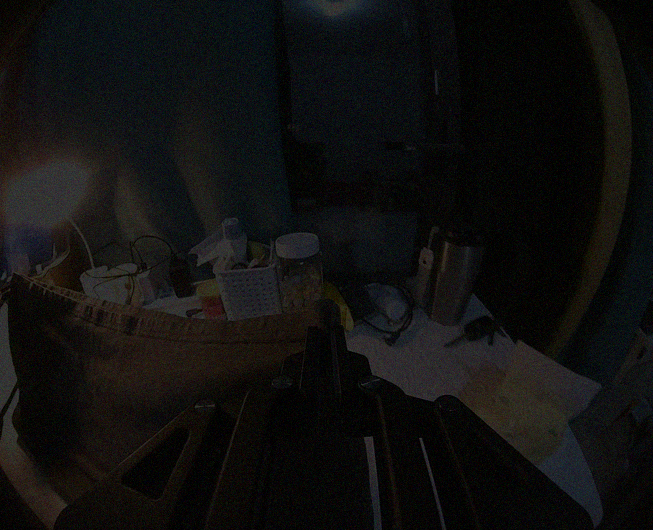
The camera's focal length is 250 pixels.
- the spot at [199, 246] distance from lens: 40 centimetres
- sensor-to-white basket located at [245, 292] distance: 37 centimetres
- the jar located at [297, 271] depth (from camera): 36 centimetres
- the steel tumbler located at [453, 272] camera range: 34 centimetres
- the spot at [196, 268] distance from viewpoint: 44 centimetres
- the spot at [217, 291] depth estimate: 40 centimetres
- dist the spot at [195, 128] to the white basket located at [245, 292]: 26 centimetres
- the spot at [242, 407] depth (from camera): 7 centimetres
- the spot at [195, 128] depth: 30 centimetres
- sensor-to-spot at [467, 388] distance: 26 centimetres
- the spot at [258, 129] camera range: 30 centimetres
